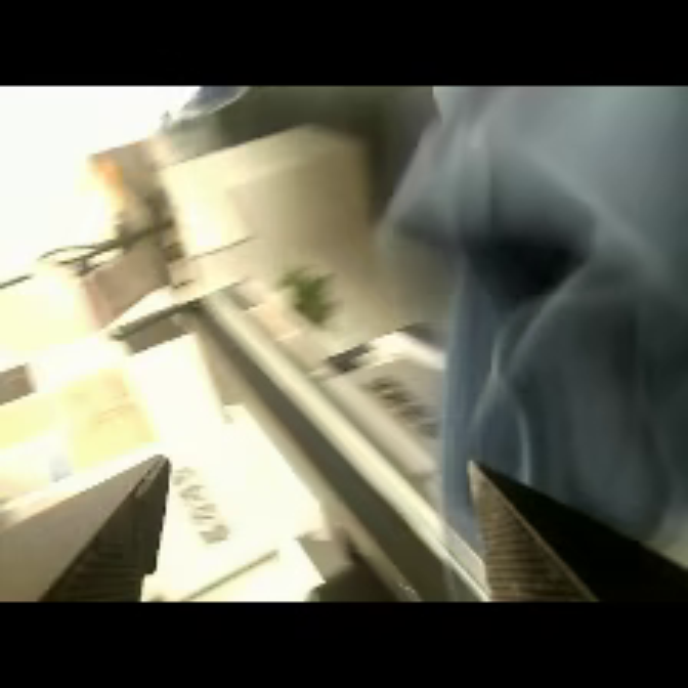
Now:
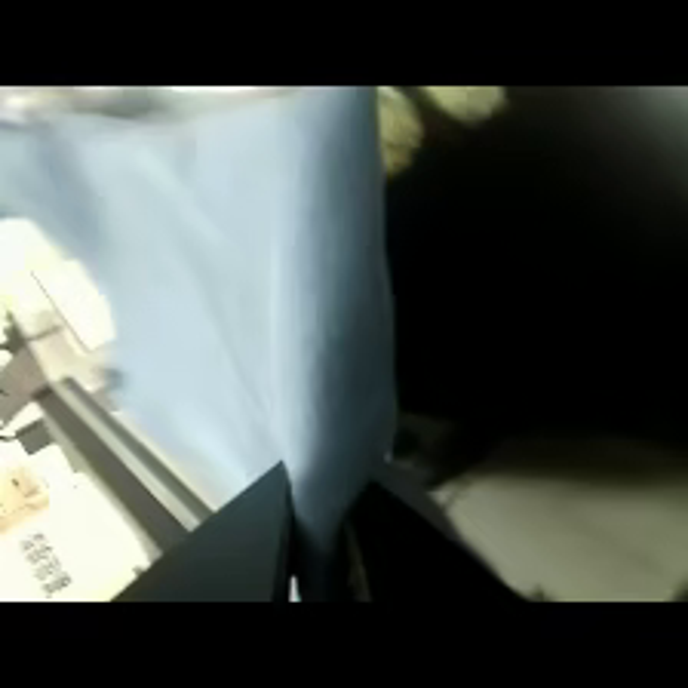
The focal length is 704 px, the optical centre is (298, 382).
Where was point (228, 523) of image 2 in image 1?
on the gripper
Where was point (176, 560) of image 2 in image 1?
on the gripper
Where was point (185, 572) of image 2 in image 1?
on the gripper
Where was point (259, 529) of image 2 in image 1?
on the gripper
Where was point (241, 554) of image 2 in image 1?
on the gripper
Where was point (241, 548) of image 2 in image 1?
on the gripper
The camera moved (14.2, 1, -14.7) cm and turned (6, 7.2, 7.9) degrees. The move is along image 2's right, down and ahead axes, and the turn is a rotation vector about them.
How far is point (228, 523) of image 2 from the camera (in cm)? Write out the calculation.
Match in image 1: it moves with the camera, so can't triangulate
Depth by eye ≈ 15.3 cm
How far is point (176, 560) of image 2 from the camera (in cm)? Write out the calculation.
Match in image 1: it moves with the camera, so can't triangulate
Depth by eye ≈ 13.6 cm
